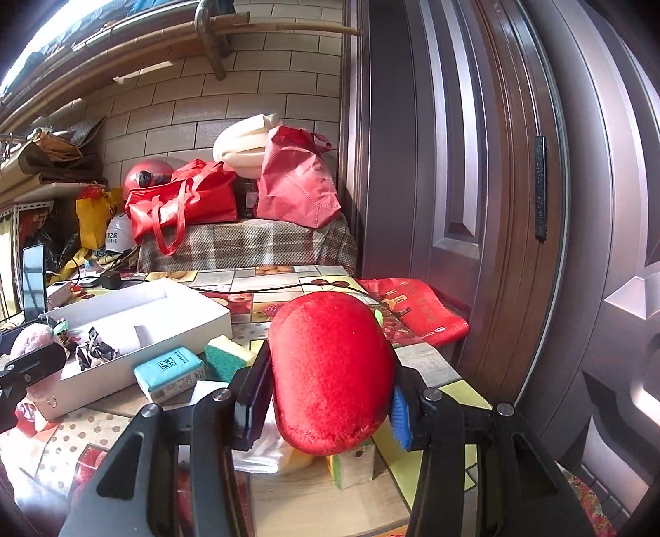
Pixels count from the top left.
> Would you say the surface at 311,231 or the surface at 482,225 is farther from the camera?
surface at 311,231
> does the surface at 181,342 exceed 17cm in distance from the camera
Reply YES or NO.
YES
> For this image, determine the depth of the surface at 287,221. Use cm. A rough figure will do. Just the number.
75
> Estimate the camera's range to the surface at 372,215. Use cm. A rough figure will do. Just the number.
78
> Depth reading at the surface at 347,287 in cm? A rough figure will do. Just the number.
55
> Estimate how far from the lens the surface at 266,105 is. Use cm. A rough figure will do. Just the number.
94
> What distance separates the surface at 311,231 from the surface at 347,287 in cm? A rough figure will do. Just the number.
27
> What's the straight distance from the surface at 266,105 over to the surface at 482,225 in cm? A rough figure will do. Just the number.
102
